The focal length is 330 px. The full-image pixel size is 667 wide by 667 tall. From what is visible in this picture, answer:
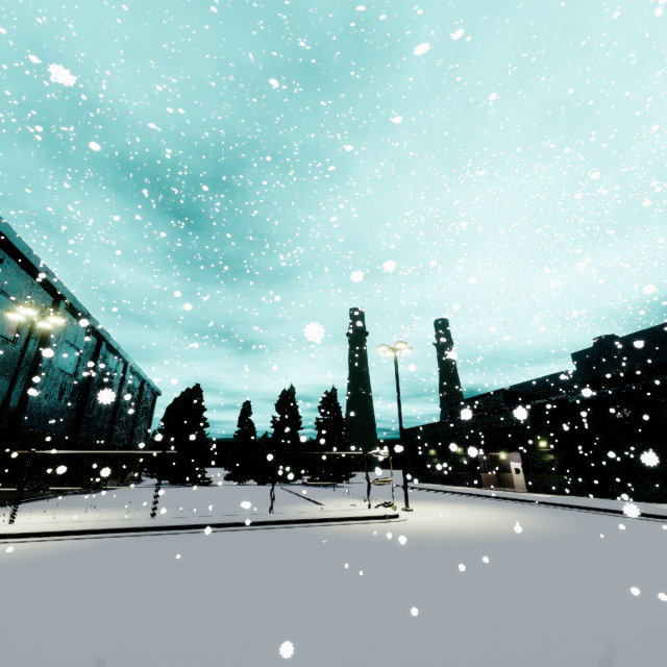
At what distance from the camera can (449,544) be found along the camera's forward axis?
11531 millimetres

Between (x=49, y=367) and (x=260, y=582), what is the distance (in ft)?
96.0

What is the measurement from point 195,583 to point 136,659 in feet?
11.0

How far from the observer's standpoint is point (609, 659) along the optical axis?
4.70 metres

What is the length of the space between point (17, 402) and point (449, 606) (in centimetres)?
3026

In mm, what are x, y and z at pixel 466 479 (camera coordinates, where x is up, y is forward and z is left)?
(-16931, 38562, -15365)

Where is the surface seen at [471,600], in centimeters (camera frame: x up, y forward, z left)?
(-540, 674, -279)

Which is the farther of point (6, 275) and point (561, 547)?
point (6, 275)

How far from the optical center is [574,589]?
7.34 metres

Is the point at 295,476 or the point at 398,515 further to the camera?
the point at 295,476

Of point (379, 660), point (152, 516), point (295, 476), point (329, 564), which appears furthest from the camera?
point (295, 476)

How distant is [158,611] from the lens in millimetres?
6348

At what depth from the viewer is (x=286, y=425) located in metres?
48.2

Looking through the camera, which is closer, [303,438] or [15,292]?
[303,438]

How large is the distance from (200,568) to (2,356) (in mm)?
22731

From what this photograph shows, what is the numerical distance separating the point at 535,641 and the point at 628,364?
26.2 metres

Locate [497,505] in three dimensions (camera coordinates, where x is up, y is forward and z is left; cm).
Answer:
(-1147, 2217, -1091)

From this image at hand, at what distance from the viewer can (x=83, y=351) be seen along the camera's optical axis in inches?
1303

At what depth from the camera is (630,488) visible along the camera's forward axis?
76.0 ft

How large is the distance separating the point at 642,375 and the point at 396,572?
81.3 feet

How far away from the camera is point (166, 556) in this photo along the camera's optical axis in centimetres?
1027

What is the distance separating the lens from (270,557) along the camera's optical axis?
10070 millimetres

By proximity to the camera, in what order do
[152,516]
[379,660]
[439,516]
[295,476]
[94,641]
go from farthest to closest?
[295,476] > [439,516] > [152,516] > [94,641] > [379,660]
